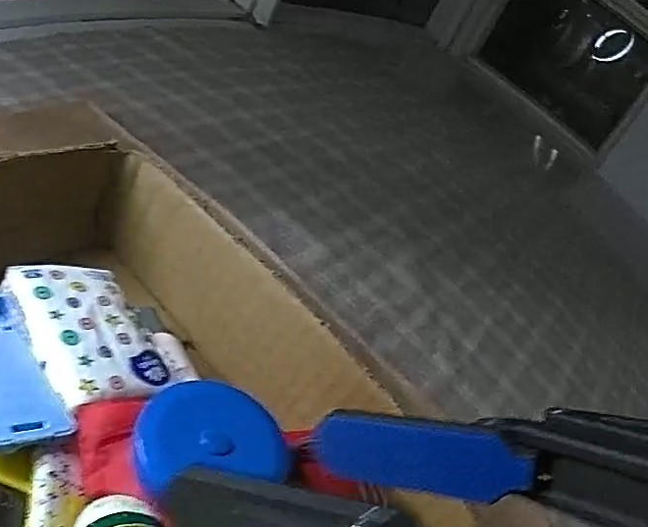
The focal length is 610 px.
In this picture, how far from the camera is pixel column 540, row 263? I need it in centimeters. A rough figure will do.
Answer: About 64 cm
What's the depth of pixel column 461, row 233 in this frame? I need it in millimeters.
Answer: About 580 mm
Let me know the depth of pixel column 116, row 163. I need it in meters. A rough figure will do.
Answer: About 0.28 m
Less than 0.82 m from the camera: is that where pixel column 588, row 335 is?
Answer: Yep
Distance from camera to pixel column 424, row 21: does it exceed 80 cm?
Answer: Yep
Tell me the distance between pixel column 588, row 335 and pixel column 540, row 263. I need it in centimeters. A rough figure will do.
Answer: About 10 cm
